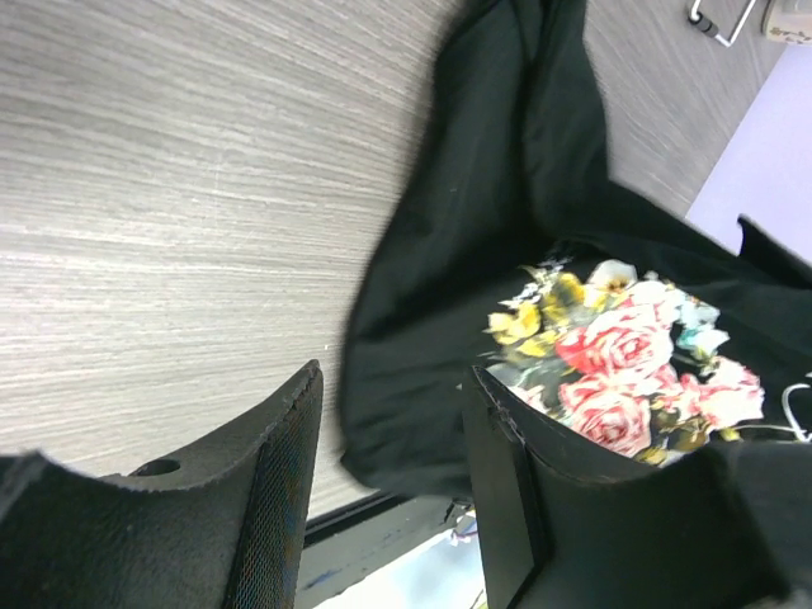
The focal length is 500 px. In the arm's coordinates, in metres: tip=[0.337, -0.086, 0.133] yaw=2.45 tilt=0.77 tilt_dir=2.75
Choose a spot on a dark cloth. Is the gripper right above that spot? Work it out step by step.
Dark cloth: pixel (511, 183)
Going straight down, the gripper lands at: (211, 223)
Gap right in the image ≈ 0.192 m
Gap up in the image ≈ -0.033 m (measured parallel to the ground, though from here the point appears above the landing spot)
Image right, in the arm's axes = (cos(yaw), sin(yaw)) = (cos(2.45), sin(2.45)) = (-0.770, 0.638)
Image up, in the arm's axes = (-sin(yaw), cos(yaw)) = (-0.638, -0.770)
Move = gap right × image right + gap up × image up = 0.192 × (-0.770, 0.638) + (-0.033) × (-0.638, -0.770) = (-0.127, 0.148) m
Target = tip + move = (0.337, -0.086) + (-0.127, 0.148) = (0.210, 0.062) m
Distance to move = √((-0.127)² + 0.148²) = 0.195 m
Lined up (within 0.02 m)? 0.195 ≥ 0.02, so no
